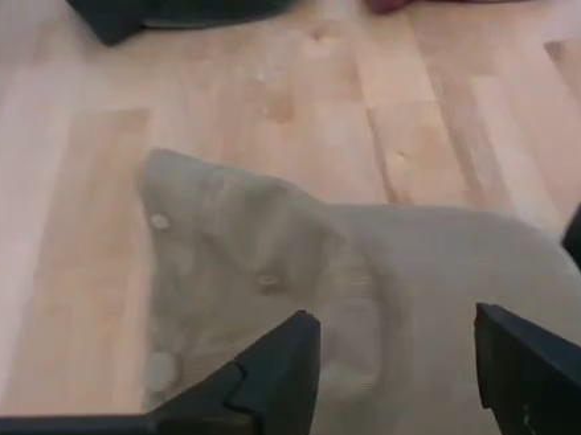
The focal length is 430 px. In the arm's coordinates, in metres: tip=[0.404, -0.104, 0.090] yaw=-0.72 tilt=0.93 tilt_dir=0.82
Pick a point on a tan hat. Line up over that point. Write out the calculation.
Tan hat: pixel (364, 304)
Where the gripper would land: (375, 384)
Gap right in the image ≈ -0.004 m
Gap up in the image ≈ 0.030 m
Image right, in the arm's axes = (cos(yaw), sin(yaw)) = (cos(-0.72), sin(-0.72)) = (0.752, -0.659)
Image up, in the arm's axes = (-sin(yaw), cos(yaw)) = (0.659, 0.752)
Move = gap right × image right + gap up × image up = -0.004 × (0.752, -0.659) + 0.030 × (0.659, 0.752) = (0.017, 0.025) m
Goal = tip + move = (0.404, -0.104) + (0.017, 0.025) = (0.421, -0.079) m
Length of the move = √(0.017² + 0.025²) = 0.030 m
Already lined up (within 0.02 m)? 0.030 ≥ 0.02, so no
